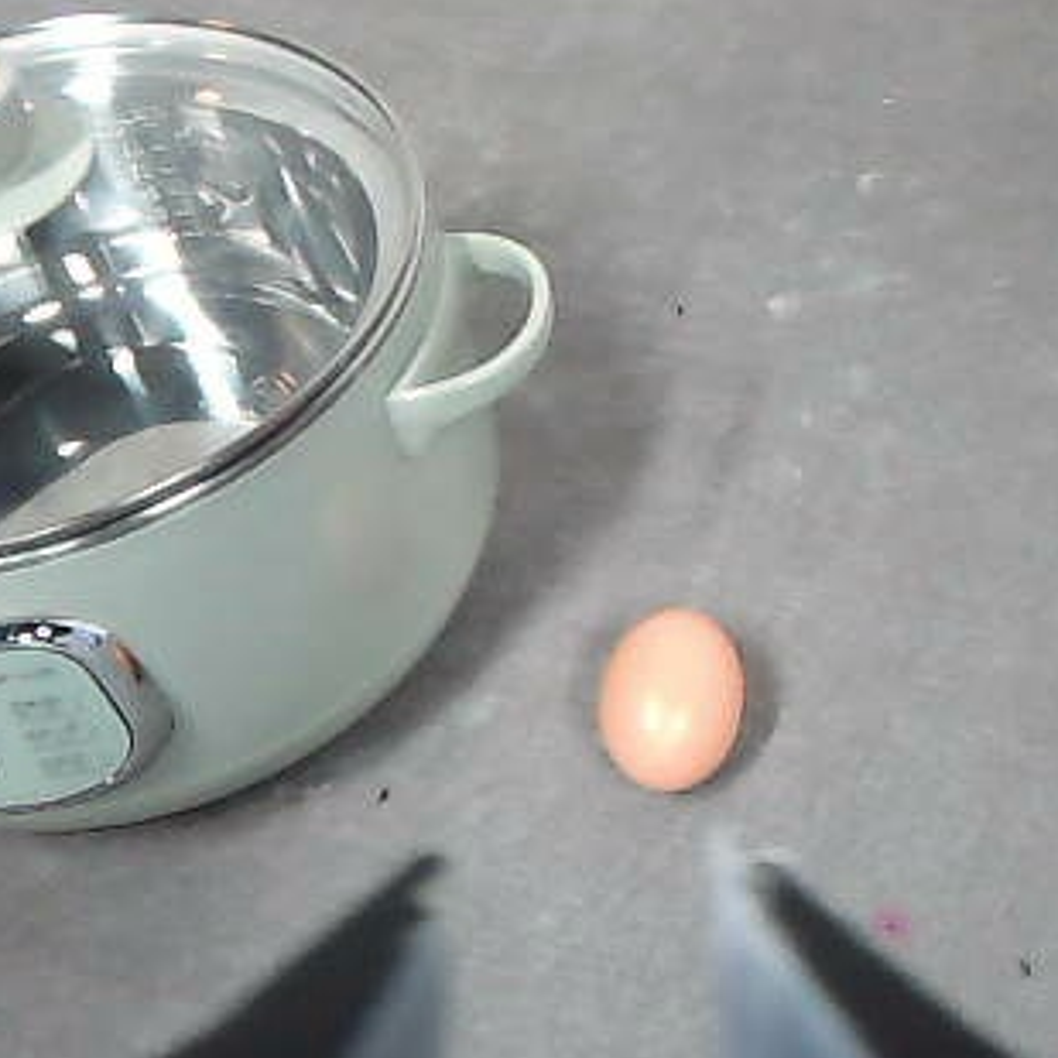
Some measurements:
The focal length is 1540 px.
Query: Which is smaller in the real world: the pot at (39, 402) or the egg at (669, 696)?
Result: the egg
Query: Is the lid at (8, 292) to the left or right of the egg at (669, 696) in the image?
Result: left
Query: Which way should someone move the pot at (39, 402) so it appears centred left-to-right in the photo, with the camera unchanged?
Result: right
